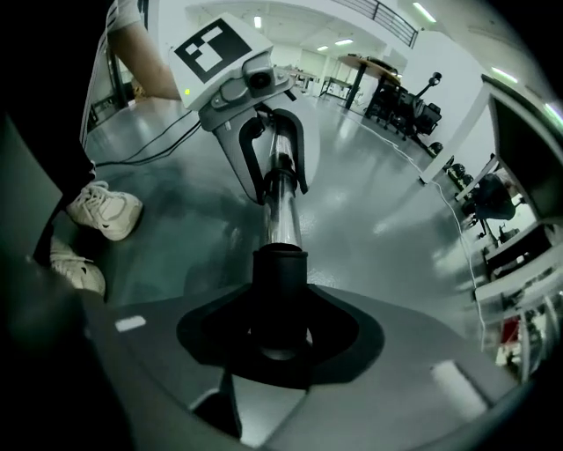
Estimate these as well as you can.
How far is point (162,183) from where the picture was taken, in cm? 25.9cm
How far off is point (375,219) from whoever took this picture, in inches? 12.0in
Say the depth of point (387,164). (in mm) 548mm
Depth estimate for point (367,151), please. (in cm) 57.6cm
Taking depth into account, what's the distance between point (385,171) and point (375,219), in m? 0.364m
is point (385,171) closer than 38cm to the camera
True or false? false
